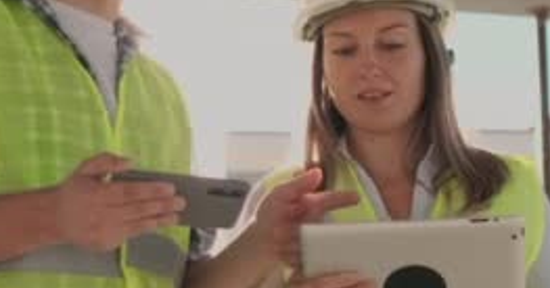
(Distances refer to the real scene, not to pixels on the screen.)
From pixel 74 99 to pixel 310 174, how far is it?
0.47m

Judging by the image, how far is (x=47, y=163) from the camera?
6.77 feet

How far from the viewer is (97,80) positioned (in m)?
2.23

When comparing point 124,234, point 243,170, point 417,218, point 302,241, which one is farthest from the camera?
point 243,170

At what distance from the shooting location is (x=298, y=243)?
91.4 inches

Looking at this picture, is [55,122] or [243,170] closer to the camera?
[55,122]

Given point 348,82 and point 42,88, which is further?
point 348,82

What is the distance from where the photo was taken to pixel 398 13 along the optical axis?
8.94 feet

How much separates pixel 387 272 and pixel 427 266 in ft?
0.22

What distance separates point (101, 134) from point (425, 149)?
0.84 m

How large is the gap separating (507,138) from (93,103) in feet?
111

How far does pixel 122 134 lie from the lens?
219 centimetres

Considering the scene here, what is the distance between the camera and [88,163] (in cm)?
183

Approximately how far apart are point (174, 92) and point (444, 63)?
23.7 inches

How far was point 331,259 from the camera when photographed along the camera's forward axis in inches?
87.5

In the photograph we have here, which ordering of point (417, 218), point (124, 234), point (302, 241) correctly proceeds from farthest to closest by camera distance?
point (417, 218)
point (302, 241)
point (124, 234)

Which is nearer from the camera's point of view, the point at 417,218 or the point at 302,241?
the point at 302,241

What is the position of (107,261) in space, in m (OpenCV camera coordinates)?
(-0.27, 0.19, 2.09)

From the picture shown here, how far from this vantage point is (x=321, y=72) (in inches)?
112

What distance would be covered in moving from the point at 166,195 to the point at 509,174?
3.35ft

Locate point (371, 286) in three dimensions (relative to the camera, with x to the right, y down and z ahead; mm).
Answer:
(160, 239, 2221)

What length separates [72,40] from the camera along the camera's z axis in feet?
7.34

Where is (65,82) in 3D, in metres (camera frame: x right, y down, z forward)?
(-0.34, -0.10, 2.14)
